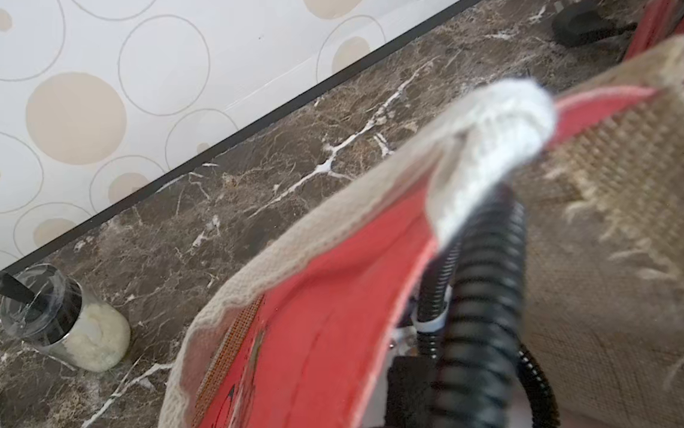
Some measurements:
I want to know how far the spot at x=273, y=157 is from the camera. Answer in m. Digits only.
0.48
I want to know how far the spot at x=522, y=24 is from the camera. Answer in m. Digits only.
0.56
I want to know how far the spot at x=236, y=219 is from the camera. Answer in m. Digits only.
0.44
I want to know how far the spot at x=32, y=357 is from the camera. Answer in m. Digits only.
0.36
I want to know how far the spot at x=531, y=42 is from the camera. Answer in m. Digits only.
0.54
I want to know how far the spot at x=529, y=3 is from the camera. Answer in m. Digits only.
0.58
